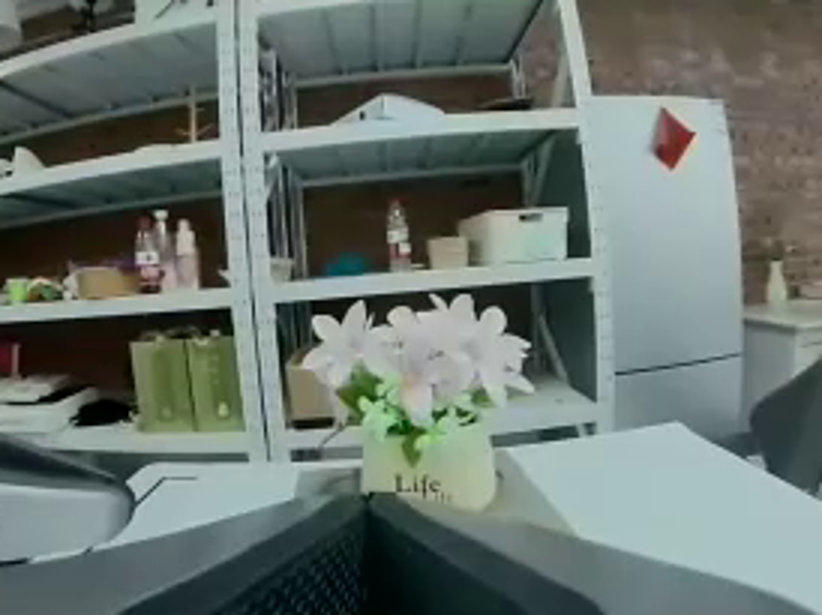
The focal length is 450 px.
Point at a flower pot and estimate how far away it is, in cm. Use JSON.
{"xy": [454, 469], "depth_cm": 36.0}
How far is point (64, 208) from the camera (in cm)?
173.5
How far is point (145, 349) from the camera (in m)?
1.235
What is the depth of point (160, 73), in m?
1.516
